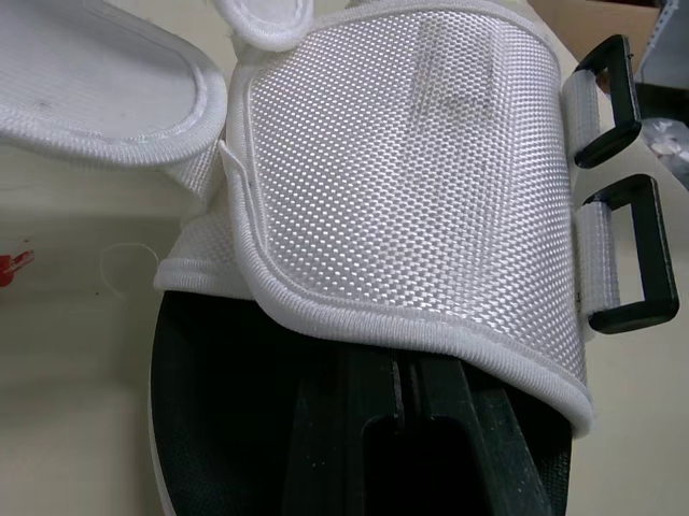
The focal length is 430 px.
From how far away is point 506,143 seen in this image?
9.5 centimetres

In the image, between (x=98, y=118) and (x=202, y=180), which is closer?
(x=98, y=118)

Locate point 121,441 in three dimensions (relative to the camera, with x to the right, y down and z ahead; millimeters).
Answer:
(-51, 42, 94)

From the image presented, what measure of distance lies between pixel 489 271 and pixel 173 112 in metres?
0.07

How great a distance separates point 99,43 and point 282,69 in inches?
1.68

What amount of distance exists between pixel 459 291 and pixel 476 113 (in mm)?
47

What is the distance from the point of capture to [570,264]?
0.09m

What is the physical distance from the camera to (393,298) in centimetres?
7.0

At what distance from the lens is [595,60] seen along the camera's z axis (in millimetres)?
114

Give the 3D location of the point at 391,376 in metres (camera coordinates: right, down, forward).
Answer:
(0.007, 0.018, 0.064)

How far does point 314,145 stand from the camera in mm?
94

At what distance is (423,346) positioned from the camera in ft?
0.22

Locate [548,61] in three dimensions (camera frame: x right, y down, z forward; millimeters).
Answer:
(56, -54, 115)

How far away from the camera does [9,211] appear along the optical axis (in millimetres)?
133

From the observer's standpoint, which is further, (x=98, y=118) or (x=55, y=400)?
(x=55, y=400)

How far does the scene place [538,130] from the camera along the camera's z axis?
10.1cm

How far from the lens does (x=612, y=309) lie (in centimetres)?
8.7

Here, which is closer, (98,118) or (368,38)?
(98,118)

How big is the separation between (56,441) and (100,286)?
43mm

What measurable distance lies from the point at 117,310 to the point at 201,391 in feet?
0.12

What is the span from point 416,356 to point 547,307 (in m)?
0.03
